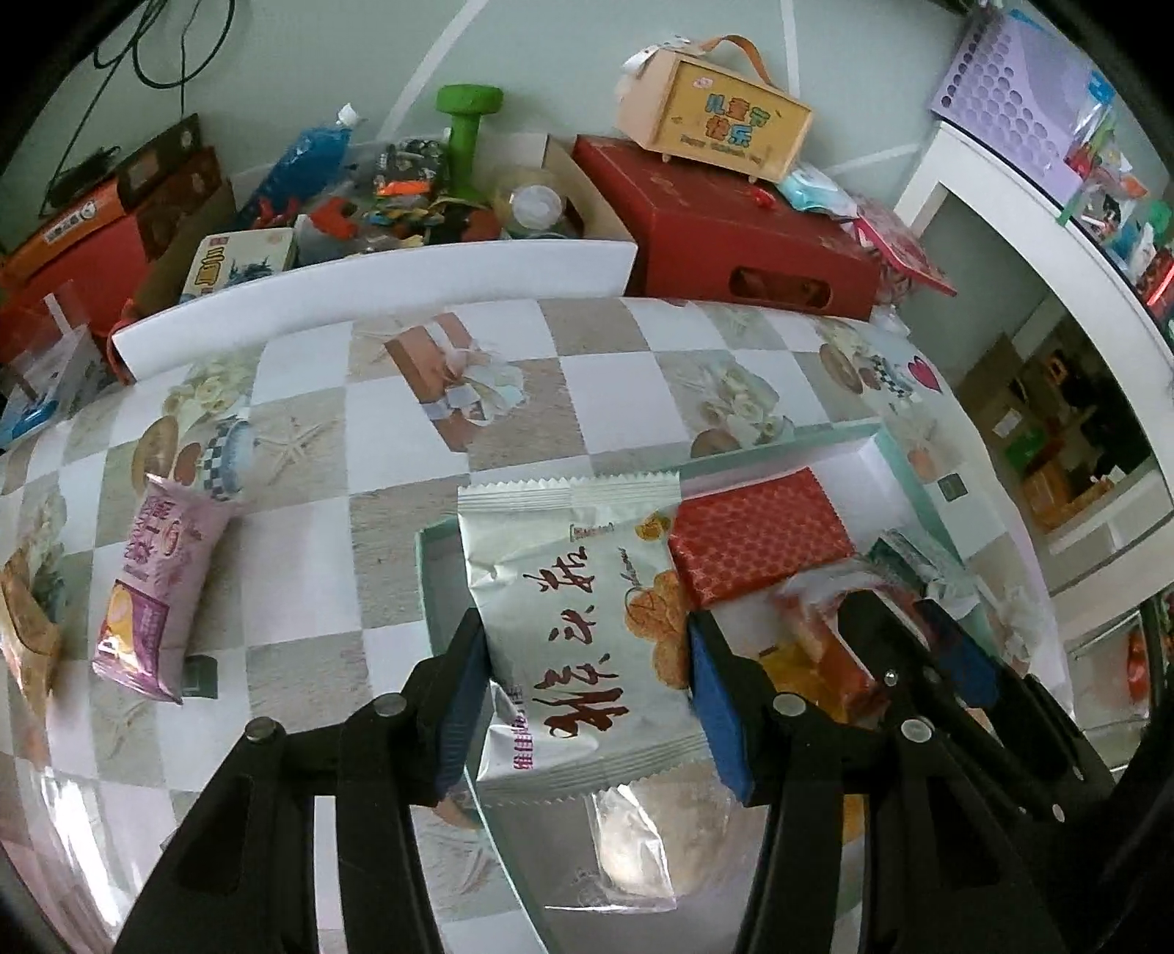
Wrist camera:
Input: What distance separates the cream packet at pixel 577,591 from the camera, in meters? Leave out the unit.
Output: 0.112
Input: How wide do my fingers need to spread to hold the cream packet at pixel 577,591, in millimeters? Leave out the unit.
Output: 48
